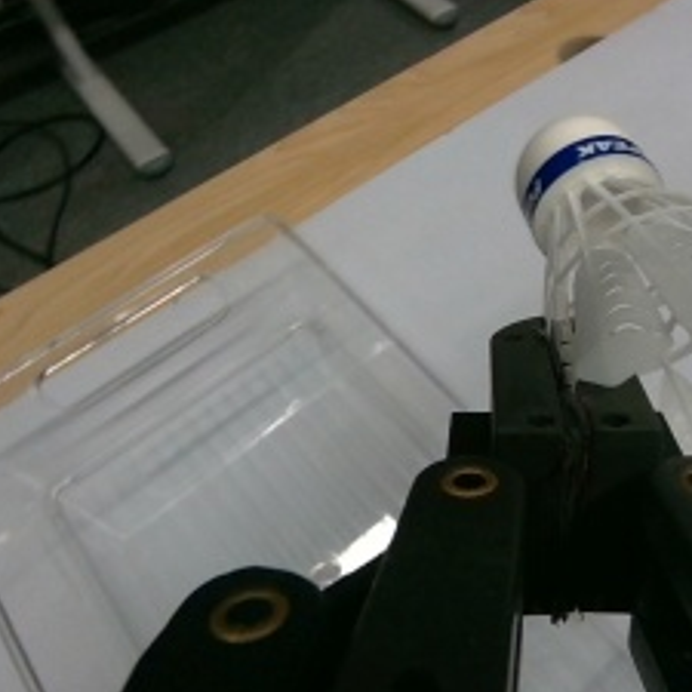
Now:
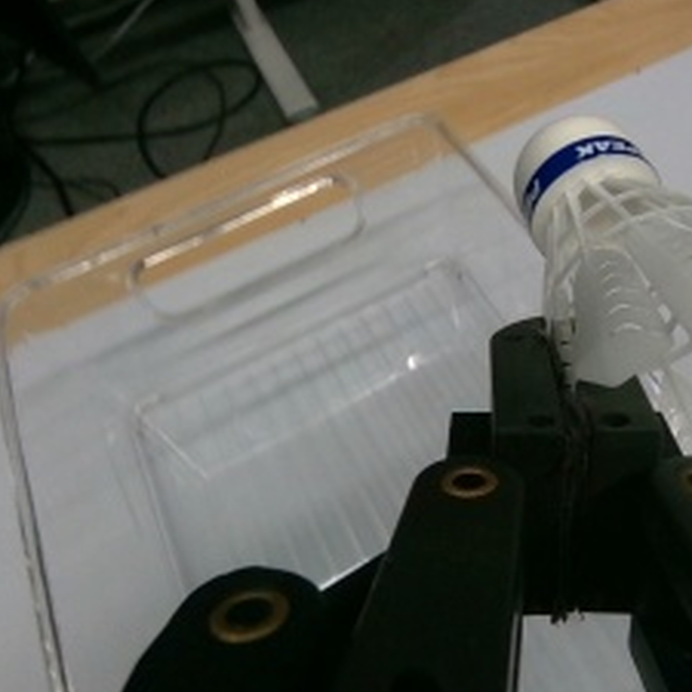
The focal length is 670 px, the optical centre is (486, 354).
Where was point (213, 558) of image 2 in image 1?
[145, 605]
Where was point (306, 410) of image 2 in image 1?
[205, 467]
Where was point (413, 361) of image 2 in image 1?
[290, 409]
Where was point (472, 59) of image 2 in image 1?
[306, 131]
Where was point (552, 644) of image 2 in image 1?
hidden
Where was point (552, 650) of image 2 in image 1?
hidden
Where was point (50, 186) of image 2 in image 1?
out of view
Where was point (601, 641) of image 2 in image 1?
hidden
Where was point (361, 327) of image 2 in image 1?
[241, 389]
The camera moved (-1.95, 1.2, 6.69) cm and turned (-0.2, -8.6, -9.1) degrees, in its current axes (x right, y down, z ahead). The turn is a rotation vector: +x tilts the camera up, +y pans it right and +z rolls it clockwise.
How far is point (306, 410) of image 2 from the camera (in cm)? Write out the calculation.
Same point in image 1: (205, 467)
Lens distortion: small
Without the rotation = (205, 467) rotated by (0.2, 8.6, 9.1) degrees = (304, 423)
Disparity in y = 423 - 410 = 13 px
Pixels from centre = 423 - 354 = 69 px
Depth = (focal length × move down - pixels from centre × move ahead) / disparity = (670 × 1.2 - 69 × 6.69) / 13 = (804 - 461.61) / 13 = 342.39 / 13 = 26.3 cm
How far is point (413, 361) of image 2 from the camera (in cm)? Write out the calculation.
Same point in image 1: (290, 409)
Lens distortion: small
Without the rotation = (290, 409) rotated by (0.2, 8.6, 9.1) degrees = (389, 382)
Disparity in x = 389 - 413 = -24 px
Pixels from centre = 389 - 486 = -97 px
Depth = (focal length × move right - pixels from centre × move ahead) / disparity = (670 × (-1.95) - (-97) × 6.69) / (-24) = (-1306.5 - (-648.93)) / (-24) = -657.57 / (-24) = 27.4 cm
